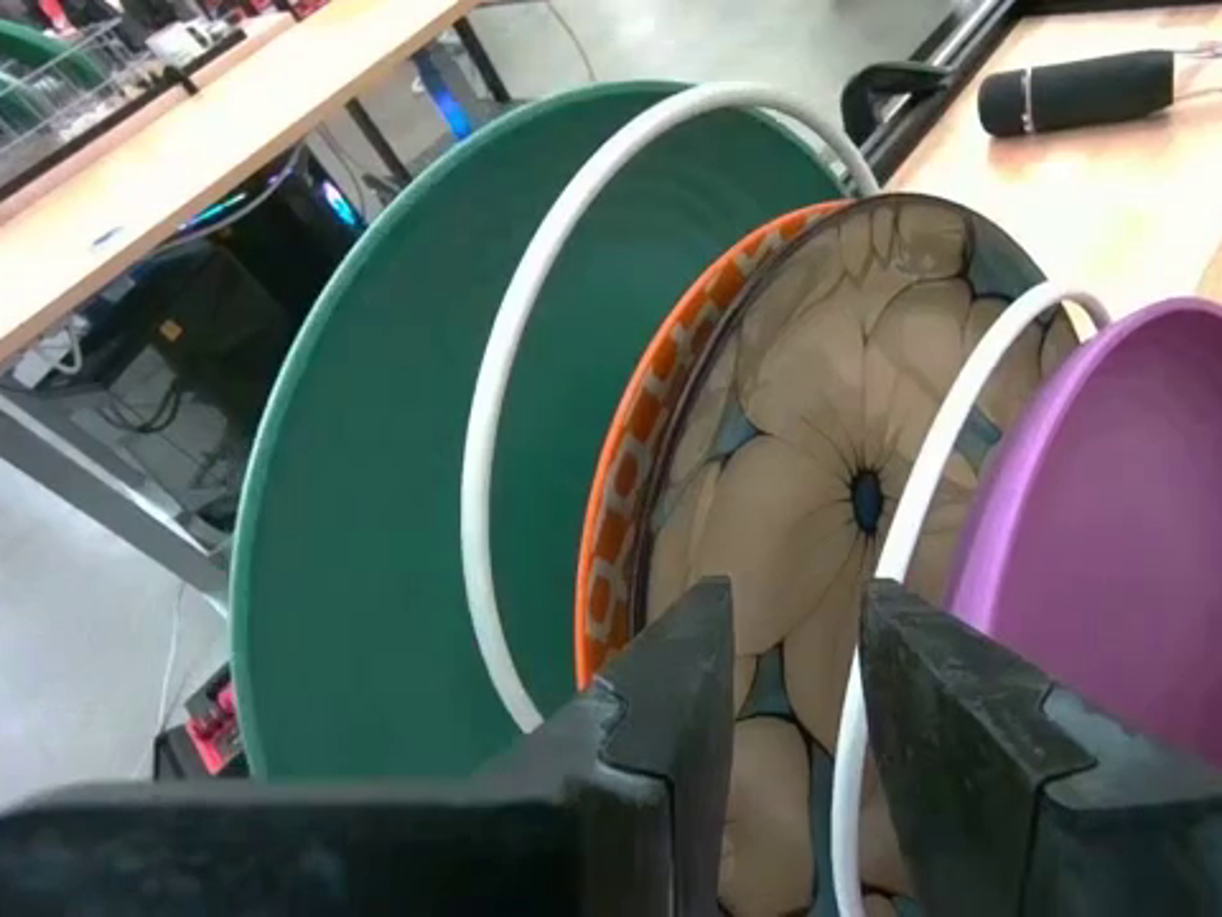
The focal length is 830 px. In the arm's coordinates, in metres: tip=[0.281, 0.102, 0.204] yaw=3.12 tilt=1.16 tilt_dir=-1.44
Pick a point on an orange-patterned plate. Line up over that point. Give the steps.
Orange-patterned plate: pixel (632, 444)
Going straight down, the gripper lands: below the picture
Offset right in the picture ~ -0.037 m
Offset up in the picture ~ 0.062 m
Picture right, in the arm's axes = (cos(yaw), sin(yaw)) = (cos(3.12), sin(3.12)) = (-1.000, 0.022)
Picture up, in the arm's axes = (-sin(yaw), cos(yaw)) = (-0.022, -1.000)
Move = offset right * picture right + offset up * picture up = -0.037 * (-1.000, 0.022) + 0.062 * (-0.022, -1.000) = (0.036, -0.063) m
New position = tip + move = (0.281, 0.102) + (0.036, -0.063) = (0.317, 0.039) m
Distance to move = sqrt(0.036**2 + (-0.063)**2) = 0.073 m
Lined up already (within 0.02 m)? 0.073 >= 0.02, so no
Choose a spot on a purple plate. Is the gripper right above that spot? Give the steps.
Purple plate: pixel (1149, 561)
Going straight down, the gripper lands: below the picture
Offset right in the picture ~ 0.070 m
Offset up in the picture ~ 0.071 m
Picture right, in the arm's axes = (cos(yaw), sin(yaw)) = (cos(3.12), sin(3.12)) = (-1.000, 0.022)
Picture up, in the arm's axes = (-sin(yaw), cos(yaw)) = (-0.022, -1.000)
Move = offset right * picture right + offset up * picture up = 0.070 * (-1.000, 0.022) + 0.071 * (-0.022, -1.000) = (-0.072, -0.069) m
New position = tip + move = (0.281, 0.102) + (-0.072, -0.069) = (0.209, 0.033) m
Distance to move = sqrt((-0.072)**2 + (-0.069)**2) = 0.100 m
Lined up (within 0.02 m)? 0.100 >= 0.02, so no
